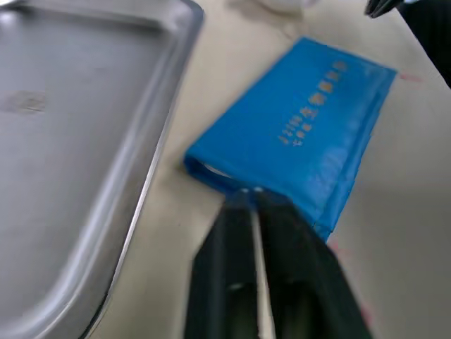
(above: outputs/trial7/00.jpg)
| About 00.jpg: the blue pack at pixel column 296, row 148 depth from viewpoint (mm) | 157 |
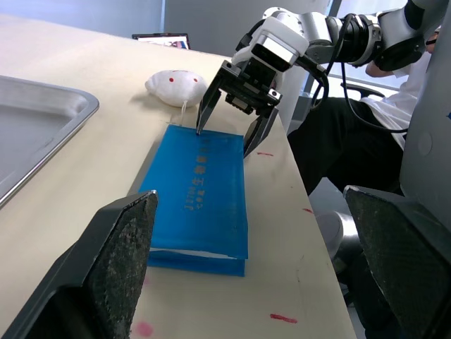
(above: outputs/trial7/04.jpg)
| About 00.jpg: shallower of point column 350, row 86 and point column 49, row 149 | point column 49, row 149 |
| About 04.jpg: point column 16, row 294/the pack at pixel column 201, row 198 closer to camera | point column 16, row 294 |
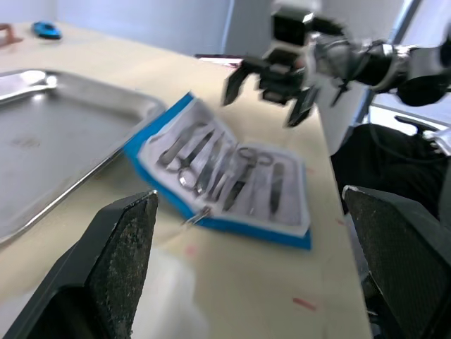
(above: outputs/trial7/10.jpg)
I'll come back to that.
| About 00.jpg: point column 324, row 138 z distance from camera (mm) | 164 |
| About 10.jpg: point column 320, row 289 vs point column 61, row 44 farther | point column 61, row 44 |
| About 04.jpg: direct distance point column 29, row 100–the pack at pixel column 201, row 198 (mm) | 263 |
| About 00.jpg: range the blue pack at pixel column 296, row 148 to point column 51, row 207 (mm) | 134 |
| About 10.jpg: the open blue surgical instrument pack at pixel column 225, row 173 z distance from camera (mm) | 297 |
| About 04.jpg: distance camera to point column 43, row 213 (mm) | 199 |
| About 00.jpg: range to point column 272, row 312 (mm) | 66 |
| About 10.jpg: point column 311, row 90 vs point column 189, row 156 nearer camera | point column 189, row 156 |
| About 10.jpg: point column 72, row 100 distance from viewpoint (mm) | 393 |
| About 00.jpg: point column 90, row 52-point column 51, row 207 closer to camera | point column 51, row 207 |
